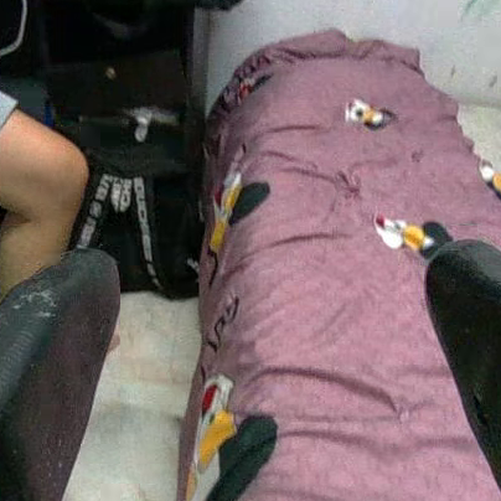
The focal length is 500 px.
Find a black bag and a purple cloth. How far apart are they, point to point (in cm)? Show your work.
Black bag: pixel (138, 215), depth ≈ 106.3 cm
Purple cloth: pixel (326, 345), depth ≈ 56.0 cm
Difference across the image ≈ 36.3 cm
Depth difference = 106.3 − 56.0 = 50.3 cm
Total distance = √(difference across the image² + depth difference²) = √(36.3² + 50.3²) = 62.0 cm
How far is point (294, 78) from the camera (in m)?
1.133
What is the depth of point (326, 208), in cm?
79.5
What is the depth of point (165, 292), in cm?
116.6
